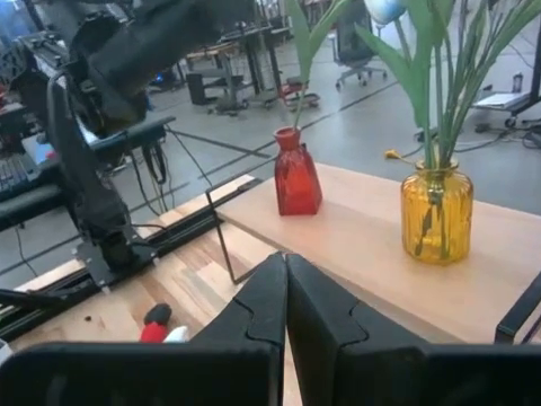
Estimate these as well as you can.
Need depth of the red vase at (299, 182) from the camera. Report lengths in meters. In this image, the depth of the red vase at (299, 182) is roughly 0.48 meters.
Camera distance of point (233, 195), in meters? The range from the camera to point (233, 195) is 0.90 meters.
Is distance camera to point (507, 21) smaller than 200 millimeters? no
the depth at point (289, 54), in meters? Seen from the camera, point (289, 54) lies at a depth of 5.43 meters.
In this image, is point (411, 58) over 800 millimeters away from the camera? no
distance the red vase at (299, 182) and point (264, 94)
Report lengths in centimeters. The distance of the red vase at (299, 182) from point (264, 94) is about 490 centimeters.
